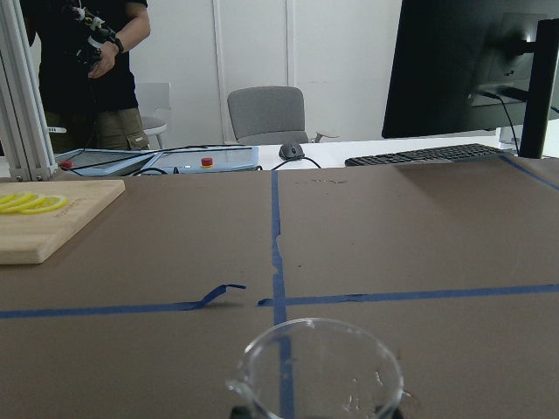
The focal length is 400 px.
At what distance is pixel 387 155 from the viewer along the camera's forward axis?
111.5cm

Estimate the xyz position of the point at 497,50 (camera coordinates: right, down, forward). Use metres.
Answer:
(0.405, -0.295, 0.752)

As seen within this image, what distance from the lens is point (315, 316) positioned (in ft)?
1.031

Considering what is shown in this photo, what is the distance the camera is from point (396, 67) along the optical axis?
70.1 centimetres

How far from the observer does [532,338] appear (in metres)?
0.282

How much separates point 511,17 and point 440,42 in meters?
0.157

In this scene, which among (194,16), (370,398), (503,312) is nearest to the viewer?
(370,398)

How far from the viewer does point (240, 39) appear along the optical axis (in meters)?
2.394

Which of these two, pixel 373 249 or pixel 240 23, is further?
pixel 240 23

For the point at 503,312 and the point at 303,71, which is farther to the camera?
the point at 303,71

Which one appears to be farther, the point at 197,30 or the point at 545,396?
the point at 197,30

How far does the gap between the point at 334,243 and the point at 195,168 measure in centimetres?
64.8

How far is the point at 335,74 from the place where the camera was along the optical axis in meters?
2.502

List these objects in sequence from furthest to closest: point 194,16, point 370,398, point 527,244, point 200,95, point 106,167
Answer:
point 200,95, point 194,16, point 106,167, point 527,244, point 370,398

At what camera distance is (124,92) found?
1.622 metres

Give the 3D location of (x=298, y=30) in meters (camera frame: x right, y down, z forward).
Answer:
(0.105, -1.051, 2.393)

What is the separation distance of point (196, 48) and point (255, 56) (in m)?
0.354

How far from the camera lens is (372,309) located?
32.1cm

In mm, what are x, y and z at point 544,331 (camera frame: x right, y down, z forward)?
(189, 88, 288)

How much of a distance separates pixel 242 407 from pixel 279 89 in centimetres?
209.5

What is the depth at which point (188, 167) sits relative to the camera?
101.2 centimetres

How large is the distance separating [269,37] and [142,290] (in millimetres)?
2313

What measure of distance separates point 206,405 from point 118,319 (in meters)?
0.121
